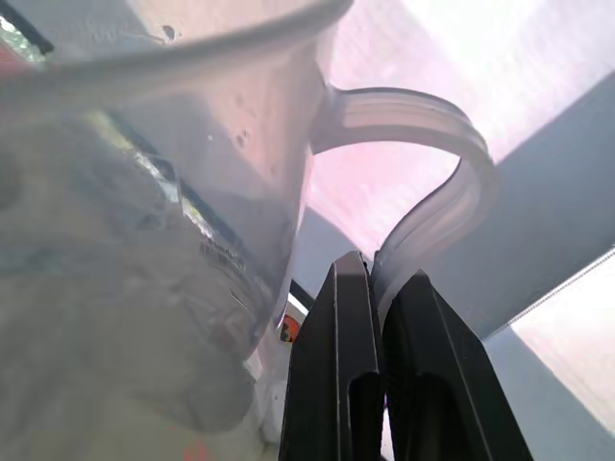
From this vantage point, how far off is the point at (309, 365) in centimeters?
6.4 centimeters
I'd like the distance from the camera to the point at (375, 307). Answer in centimeters.
7.1 centimeters
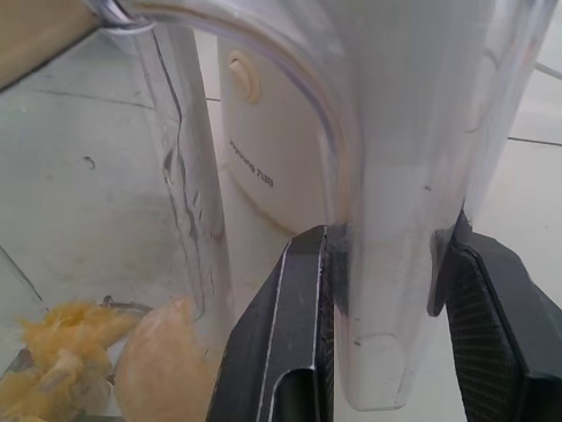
From this vantage point, how far off is the point at (264, 160) in centimeters?
16.1 centimeters
I'd like the distance from the camera to the point at (430, 27). Answer in centimeters.
6.2 centimeters
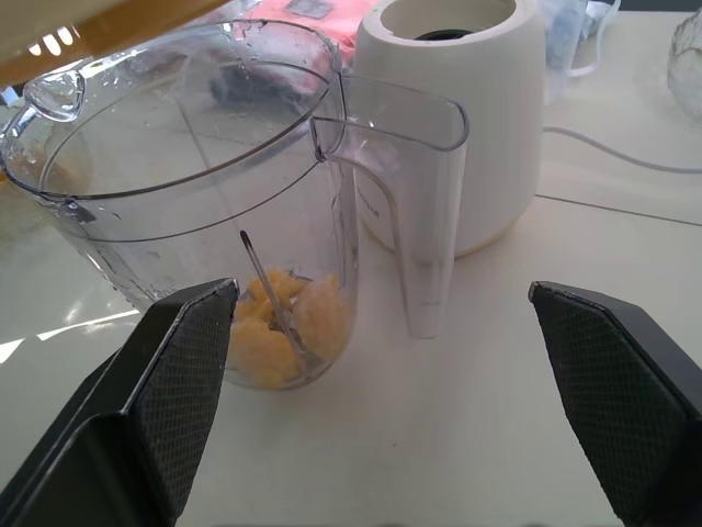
From this vantage point, how far off is the point at (183, 338) in centimeters?
7.1 centimeters
I'd like the distance from the camera to the point at (185, 376). Answer in centimeters.
7.1 centimeters
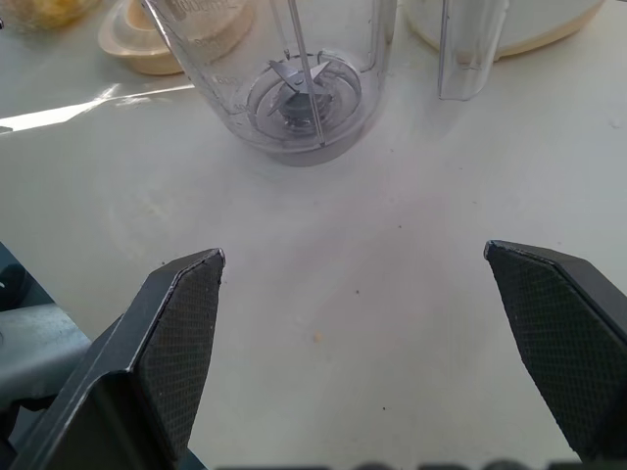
From this vantage point, how far off is the point at (105, 105) in centimeters?
31.4 centimeters
I'd like the distance from the camera to the point at (114, 393). Answer in centimeters.
5.6 centimeters
